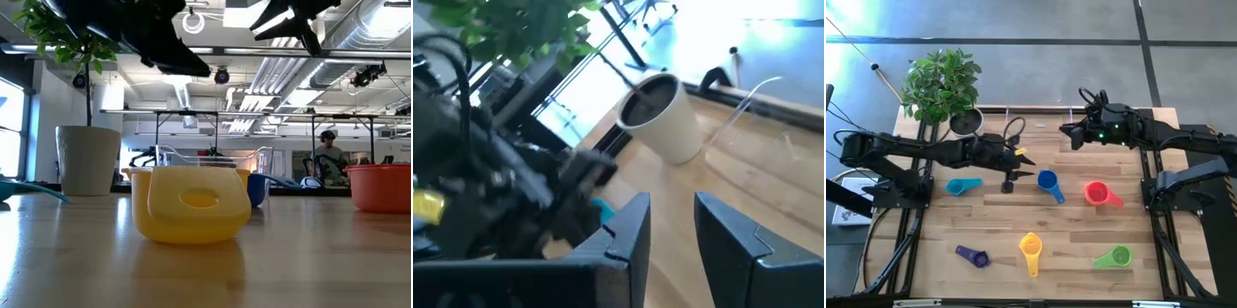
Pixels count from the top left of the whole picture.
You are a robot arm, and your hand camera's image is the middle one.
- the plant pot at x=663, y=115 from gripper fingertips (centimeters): 34
